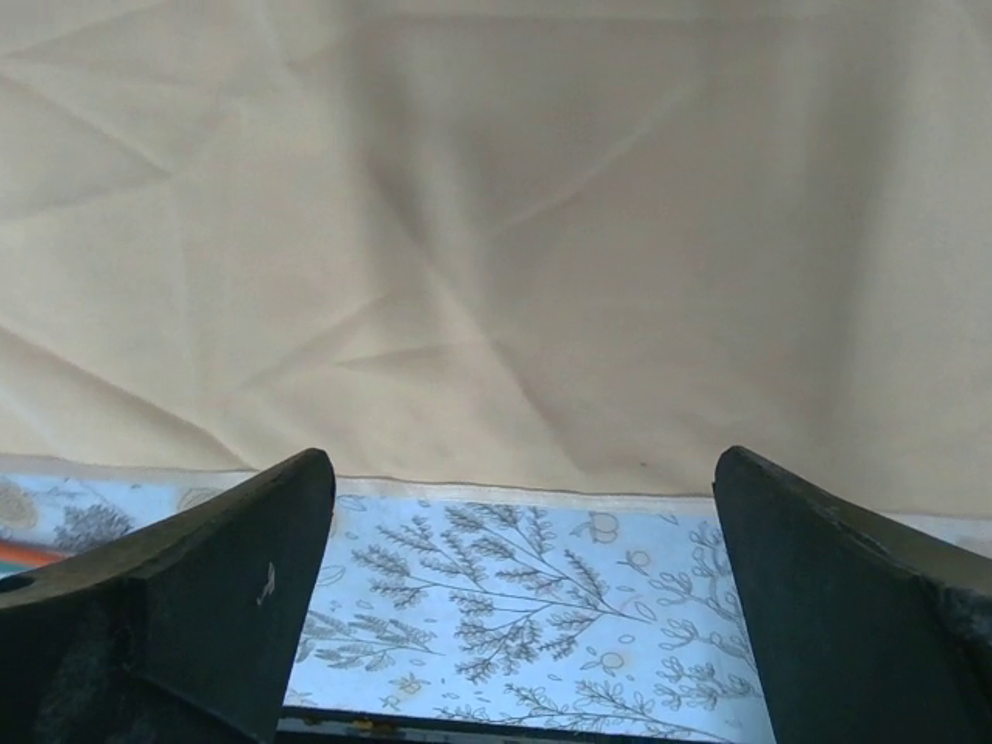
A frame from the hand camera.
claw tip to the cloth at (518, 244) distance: 8 cm.
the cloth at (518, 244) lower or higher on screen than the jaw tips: Higher.
